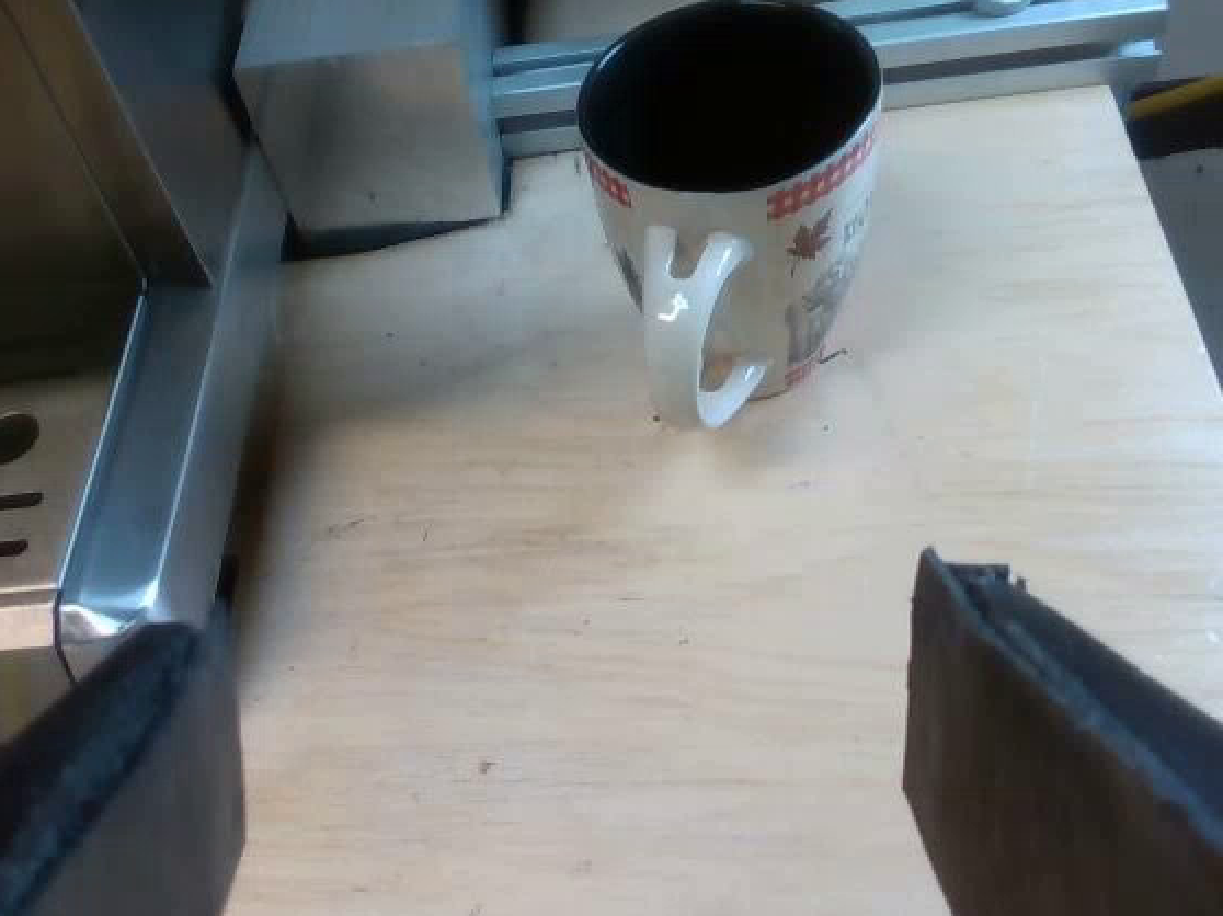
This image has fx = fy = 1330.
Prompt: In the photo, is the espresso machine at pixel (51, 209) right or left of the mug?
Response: left

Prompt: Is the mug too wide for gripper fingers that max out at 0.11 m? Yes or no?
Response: no

